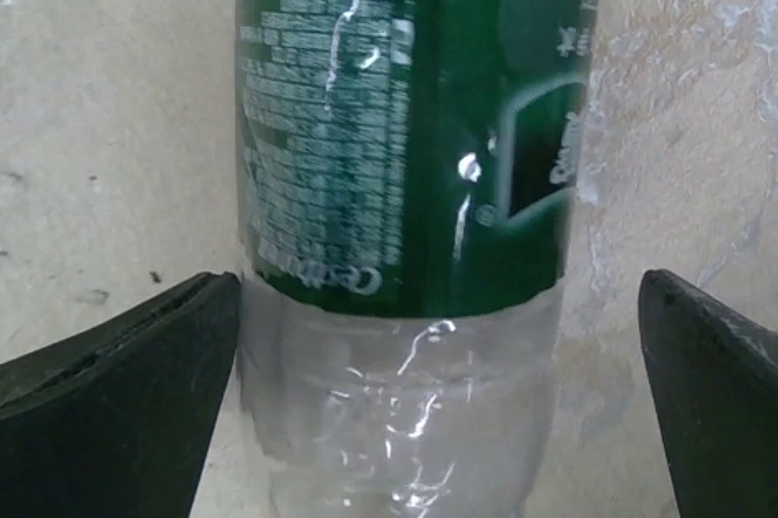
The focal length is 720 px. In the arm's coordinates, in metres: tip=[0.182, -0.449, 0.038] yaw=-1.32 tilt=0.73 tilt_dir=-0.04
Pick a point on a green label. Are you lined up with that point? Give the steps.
Green label: at (417, 25)
Going straight down, the gripper lands at: (438, 281)
Gap right in the picture ≈ -0.013 m
Gap up in the picture ≈ 0.051 m
Picture right, in the arm's axes = (cos(yaw), sin(yaw)) = (cos(-1.32), sin(-1.32)) = (0.248, -0.969)
Picture up, in the arm's axes = (-sin(yaw), cos(yaw)) = (0.969, 0.248)
Move = gap right × picture right + gap up × picture up = -0.013 × (0.248, -0.969) + 0.051 × (0.969, 0.248) = (0.046, 0.025) m
New position = tip + move = (0.182, -0.449) + (0.046, 0.025) = (0.228, -0.424) m
Distance to move = √(0.046² + 0.025²) = 0.052 m
Lined up (within 0.02 m)? 0.052 ≥ 0.02, so no
